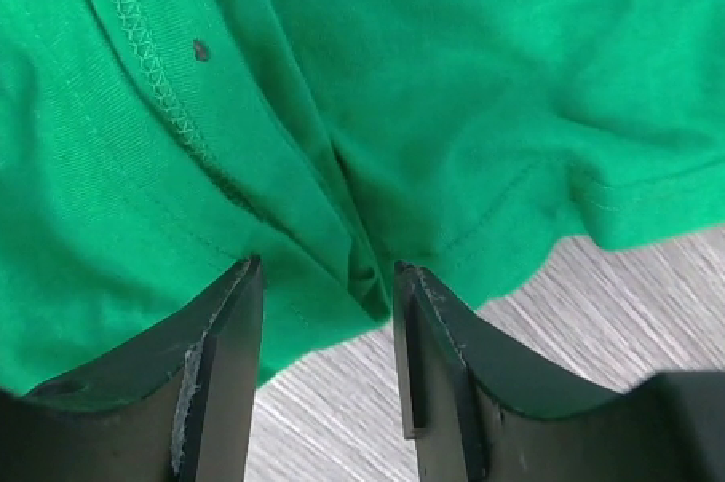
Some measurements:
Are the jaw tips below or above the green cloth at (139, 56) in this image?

below

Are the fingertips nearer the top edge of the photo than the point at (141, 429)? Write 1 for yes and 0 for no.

1

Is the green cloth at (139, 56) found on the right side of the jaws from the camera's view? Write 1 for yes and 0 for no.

0

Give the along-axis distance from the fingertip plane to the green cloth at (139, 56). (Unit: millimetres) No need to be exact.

17 mm

